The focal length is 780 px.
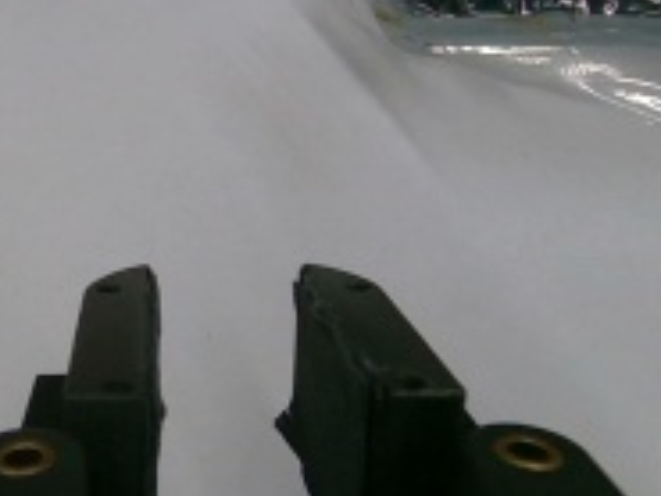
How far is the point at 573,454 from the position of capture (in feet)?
0.247

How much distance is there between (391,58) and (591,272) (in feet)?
0.268

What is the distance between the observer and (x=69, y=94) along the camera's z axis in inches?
8.37

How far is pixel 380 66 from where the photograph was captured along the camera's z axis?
231 millimetres

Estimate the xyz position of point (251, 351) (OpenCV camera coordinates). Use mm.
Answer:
(-18, 23, 175)

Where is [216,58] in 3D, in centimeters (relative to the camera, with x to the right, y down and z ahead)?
(-3.3, -5.5, 22.6)

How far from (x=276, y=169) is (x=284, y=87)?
0.030 metres

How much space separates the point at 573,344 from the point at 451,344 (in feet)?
0.088

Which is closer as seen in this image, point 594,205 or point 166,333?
point 166,333

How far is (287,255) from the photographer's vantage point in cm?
19.2

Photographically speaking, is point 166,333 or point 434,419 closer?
point 434,419

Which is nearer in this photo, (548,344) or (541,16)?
(548,344)

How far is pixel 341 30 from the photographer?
9.39 inches

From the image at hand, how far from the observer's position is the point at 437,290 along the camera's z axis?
0.191 meters

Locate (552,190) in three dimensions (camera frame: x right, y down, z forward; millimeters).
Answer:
(54, -14, 212)

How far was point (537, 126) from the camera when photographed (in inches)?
8.83

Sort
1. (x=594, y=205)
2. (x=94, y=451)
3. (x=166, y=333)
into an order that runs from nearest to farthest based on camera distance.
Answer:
(x=94, y=451), (x=166, y=333), (x=594, y=205)

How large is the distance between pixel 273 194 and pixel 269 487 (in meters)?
0.076

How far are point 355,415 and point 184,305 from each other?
105mm

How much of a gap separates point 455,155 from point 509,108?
24mm

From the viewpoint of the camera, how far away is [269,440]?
6.46 inches

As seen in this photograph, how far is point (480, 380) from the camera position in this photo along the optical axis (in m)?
0.180

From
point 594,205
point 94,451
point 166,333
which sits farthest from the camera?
point 594,205
